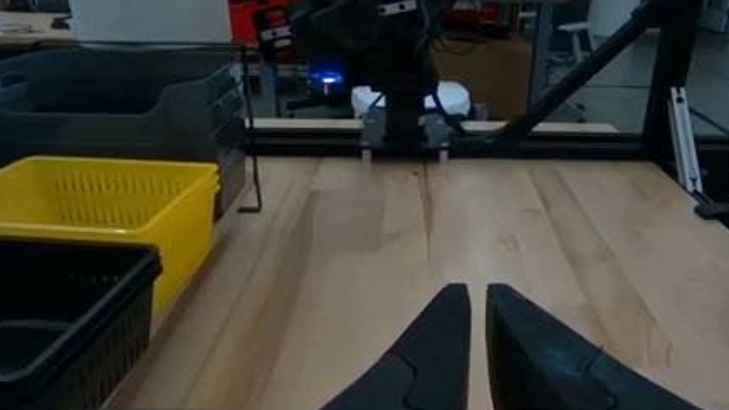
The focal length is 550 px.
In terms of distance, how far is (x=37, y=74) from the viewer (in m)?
0.512

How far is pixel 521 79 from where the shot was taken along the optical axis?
225.1 cm

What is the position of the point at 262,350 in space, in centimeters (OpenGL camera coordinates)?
(-7.6, -11.1, -42.4)

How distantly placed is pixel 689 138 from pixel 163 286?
639mm

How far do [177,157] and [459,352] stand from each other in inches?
17.92

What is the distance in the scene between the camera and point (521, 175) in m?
0.730

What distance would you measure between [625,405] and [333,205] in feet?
1.989

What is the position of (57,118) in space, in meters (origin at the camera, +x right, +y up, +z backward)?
(-0.246, 0.070, -0.477)

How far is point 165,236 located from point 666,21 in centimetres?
65.9

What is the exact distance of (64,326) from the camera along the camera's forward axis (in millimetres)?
381

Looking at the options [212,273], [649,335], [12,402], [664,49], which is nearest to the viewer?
[12,402]

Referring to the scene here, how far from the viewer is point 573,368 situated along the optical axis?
0.218ft

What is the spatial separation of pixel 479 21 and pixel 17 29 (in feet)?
6.212

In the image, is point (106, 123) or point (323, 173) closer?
point (106, 123)

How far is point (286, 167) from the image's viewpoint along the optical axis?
778 mm

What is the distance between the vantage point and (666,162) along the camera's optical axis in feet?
2.330

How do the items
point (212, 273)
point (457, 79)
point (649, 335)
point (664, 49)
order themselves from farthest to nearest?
1. point (457, 79)
2. point (664, 49)
3. point (212, 273)
4. point (649, 335)

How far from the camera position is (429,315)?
3.37 inches

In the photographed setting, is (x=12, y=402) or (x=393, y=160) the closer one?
(x=12, y=402)

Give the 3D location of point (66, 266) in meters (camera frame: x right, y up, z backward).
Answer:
(-0.183, -0.038, -0.362)

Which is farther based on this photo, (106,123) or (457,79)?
(457,79)

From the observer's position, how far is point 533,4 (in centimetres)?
224.3

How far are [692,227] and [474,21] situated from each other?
2.027 meters
